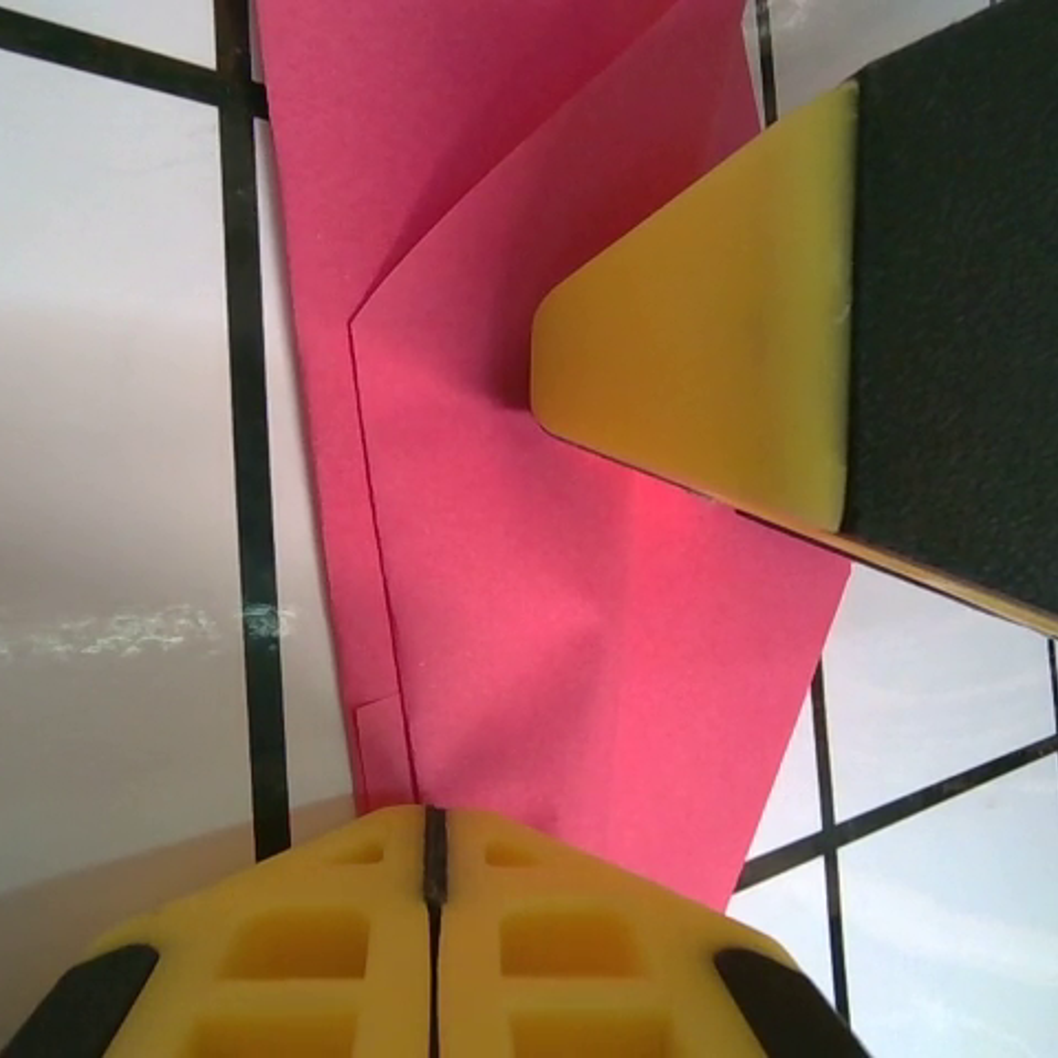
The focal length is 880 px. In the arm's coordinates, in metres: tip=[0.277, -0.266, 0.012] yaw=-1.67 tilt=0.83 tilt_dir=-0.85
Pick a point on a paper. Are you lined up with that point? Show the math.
Paper: at (583, 649)
Going straight down, the gripper lands at: (412, 843)
Offset right in the image ≈ 0.024 m
Offset up in the image ≈ 0.021 m
Image right, in the arm's axes = (cos(yaw), sin(yaw)) = (cos(-1.67), sin(-1.67)) = (-0.099, -0.995)
Image up, in the arm's axes = (-sin(yaw), cos(yaw)) = (0.995, -0.099)
Move = offset right × image right + offset up × image up = 0.024 × (-0.099, -0.995) + 0.021 × (0.995, -0.099) = (0.019, -0.026) m
New position = tip + move = (0.277, -0.266) + (0.019, -0.026) = (0.296, -0.292) m
Distance to move = √(0.019² + (-0.026)²) = 0.032 m
Lined up (within 0.02 m)? 0.032 ≥ 0.02, so no
